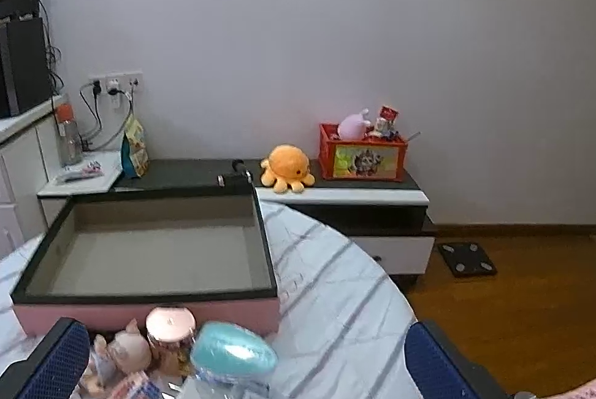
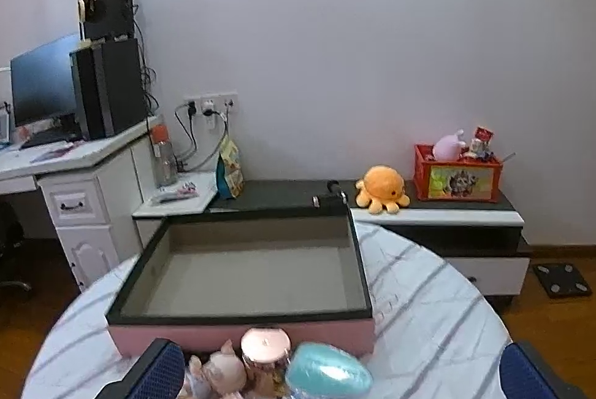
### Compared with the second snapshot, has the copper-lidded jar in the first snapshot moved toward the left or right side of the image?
left

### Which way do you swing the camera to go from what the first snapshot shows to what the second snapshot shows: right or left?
left

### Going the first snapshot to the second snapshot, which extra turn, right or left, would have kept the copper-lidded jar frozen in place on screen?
right

